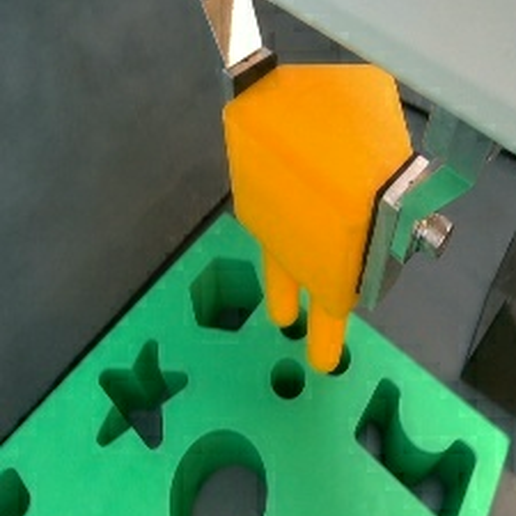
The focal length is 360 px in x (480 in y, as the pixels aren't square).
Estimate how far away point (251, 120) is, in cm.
12.9
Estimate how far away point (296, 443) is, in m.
0.209
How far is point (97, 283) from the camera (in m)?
0.284
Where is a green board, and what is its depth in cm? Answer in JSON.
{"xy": [88, 494], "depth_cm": 19.5}
